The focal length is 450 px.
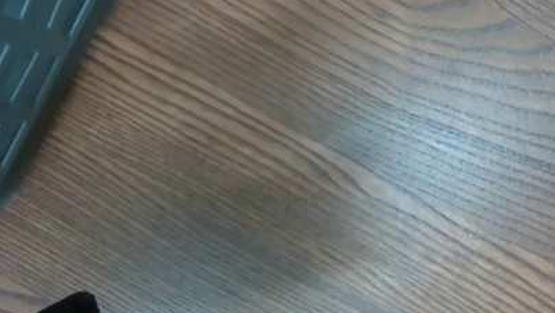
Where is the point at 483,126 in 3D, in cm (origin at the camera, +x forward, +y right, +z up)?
(26.1, 12.6, 1.8)

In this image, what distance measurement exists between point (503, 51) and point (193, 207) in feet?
0.688

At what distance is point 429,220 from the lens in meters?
0.267

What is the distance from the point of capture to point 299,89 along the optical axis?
26.9 cm

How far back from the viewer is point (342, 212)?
27.1cm

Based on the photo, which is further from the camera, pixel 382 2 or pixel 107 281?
pixel 107 281

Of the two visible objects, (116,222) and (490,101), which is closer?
(490,101)

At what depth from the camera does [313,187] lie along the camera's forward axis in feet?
0.892

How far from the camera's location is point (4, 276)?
29.0 centimetres

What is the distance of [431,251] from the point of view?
0.268 metres

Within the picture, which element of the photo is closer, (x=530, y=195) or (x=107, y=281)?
(x=530, y=195)

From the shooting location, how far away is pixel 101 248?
0.285 m

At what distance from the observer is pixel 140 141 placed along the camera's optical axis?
0.279m

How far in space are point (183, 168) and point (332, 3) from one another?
5.22 inches

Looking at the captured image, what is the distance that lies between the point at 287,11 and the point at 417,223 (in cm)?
15.0

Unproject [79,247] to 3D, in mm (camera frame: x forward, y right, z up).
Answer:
(286, -118, -55)

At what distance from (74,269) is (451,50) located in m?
0.264

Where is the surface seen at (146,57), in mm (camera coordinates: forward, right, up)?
(276, -76, 58)

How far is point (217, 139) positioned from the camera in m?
0.275

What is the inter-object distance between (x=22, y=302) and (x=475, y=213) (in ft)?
0.924

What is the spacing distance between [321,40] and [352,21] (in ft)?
0.071
